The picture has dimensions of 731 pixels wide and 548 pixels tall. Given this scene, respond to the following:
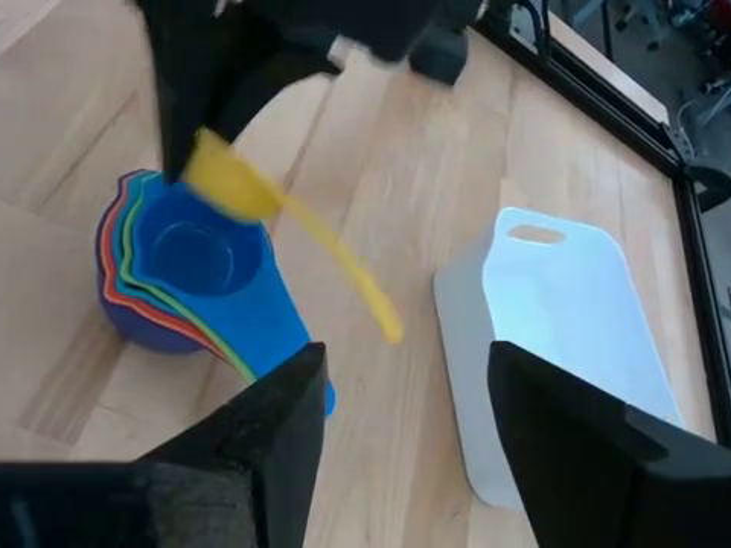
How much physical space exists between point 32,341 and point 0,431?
43mm

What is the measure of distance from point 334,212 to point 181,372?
0.526 feet

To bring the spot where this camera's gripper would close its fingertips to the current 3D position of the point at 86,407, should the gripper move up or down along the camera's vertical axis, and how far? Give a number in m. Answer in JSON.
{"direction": "down", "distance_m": 0.046}

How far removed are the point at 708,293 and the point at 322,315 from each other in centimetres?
50.5

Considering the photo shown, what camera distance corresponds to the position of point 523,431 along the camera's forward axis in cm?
8.7

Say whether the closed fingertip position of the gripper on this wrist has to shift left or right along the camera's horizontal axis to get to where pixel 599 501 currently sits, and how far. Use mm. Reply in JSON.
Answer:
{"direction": "right", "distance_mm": 22}

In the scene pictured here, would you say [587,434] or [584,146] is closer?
[587,434]

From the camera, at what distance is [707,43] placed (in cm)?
359.8

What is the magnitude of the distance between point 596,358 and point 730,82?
4029 millimetres

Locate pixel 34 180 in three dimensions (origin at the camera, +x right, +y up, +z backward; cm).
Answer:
(-18.3, 5.2, -26.7)

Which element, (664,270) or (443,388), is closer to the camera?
(443,388)

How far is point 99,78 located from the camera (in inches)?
12.29

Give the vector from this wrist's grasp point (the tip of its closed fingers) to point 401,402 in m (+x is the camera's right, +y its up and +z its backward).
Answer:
(0.015, -0.067, -0.219)

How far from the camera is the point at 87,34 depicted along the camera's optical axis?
0.321m

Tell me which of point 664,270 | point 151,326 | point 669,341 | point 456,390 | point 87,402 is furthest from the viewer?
point 664,270

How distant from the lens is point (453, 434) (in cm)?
33.9

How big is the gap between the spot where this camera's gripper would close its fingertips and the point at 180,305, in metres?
0.137

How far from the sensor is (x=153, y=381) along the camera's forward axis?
25.6 cm

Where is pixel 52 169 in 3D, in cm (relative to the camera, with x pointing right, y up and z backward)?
(-17.7, 5.9, -27.4)

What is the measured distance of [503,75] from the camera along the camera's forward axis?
22.75 inches

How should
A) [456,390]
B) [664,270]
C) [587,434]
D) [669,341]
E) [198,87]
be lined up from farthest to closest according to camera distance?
1. [664,270]
2. [669,341]
3. [456,390]
4. [198,87]
5. [587,434]

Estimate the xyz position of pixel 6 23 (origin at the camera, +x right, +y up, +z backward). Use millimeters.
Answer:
(-220, 153, -296)

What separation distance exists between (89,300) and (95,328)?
15 millimetres

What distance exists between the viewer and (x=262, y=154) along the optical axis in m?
0.353

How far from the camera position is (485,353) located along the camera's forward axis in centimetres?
31.6

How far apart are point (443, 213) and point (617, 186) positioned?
308mm

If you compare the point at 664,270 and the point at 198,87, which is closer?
the point at 198,87
